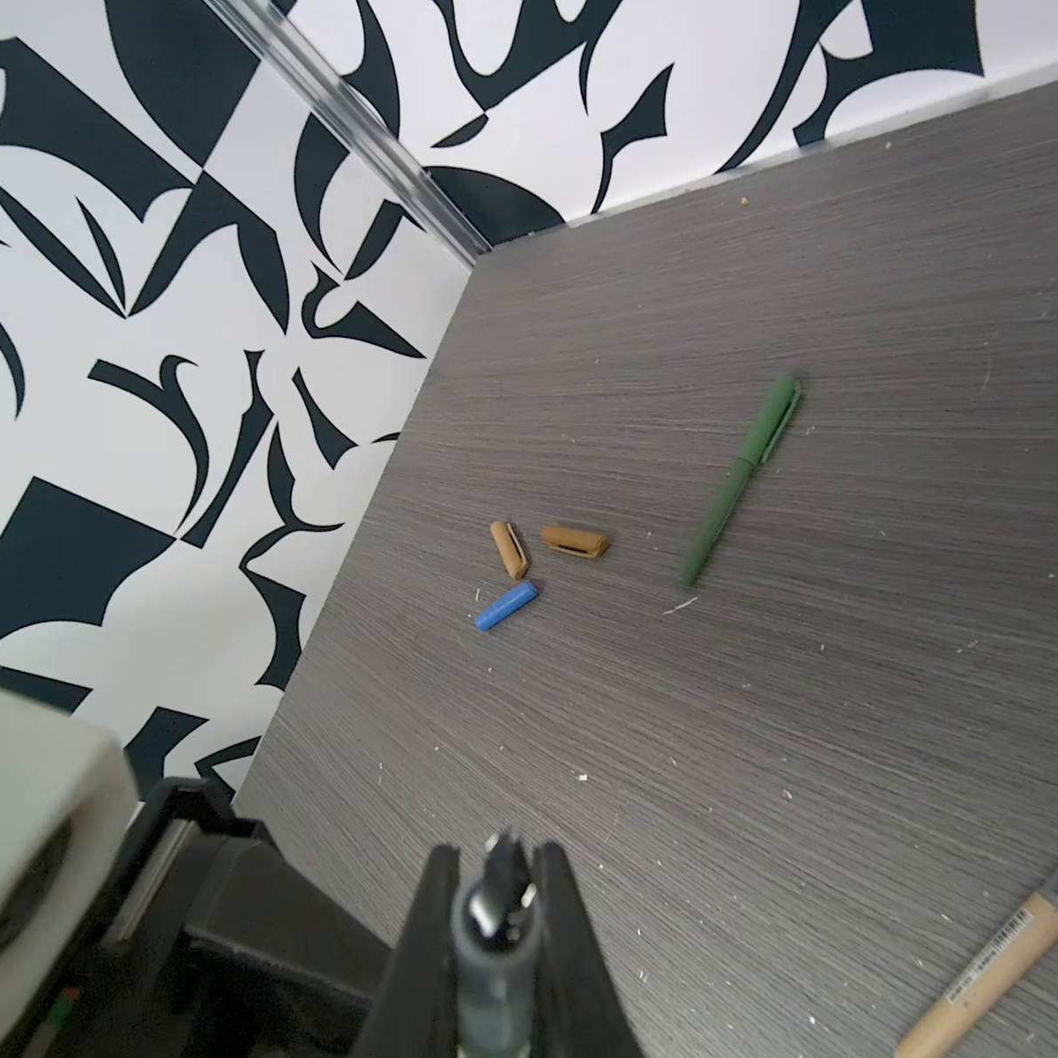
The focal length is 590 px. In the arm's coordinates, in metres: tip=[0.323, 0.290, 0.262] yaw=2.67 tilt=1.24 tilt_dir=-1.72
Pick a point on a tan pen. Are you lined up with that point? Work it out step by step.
Tan pen: at (1028, 935)
Where the gripper would land if lowered straight down: (904, 951)
Offset right in the picture ≈ 0.043 m
Offset up in the picture ≈ 0.003 m
Picture right, in the arm's axes = (cos(yaw), sin(yaw)) = (cos(2.67), sin(2.67)) = (-0.891, 0.454)
Picture up, in the arm's axes = (-sin(yaw), cos(yaw)) = (-0.454, -0.891)
Move = offset right × picture right + offset up × picture up = 0.043 × (-0.891, 0.454) + 0.003 × (-0.454, -0.891) = (-0.040, 0.017) m
New position = tip + move = (0.323, 0.290) + (-0.040, 0.017) = (0.283, 0.307) m
Distance to move = √((-0.040)² + 0.017²) = 0.043 m
Lined up (within 0.02 m)? 0.043 ≥ 0.02, so no
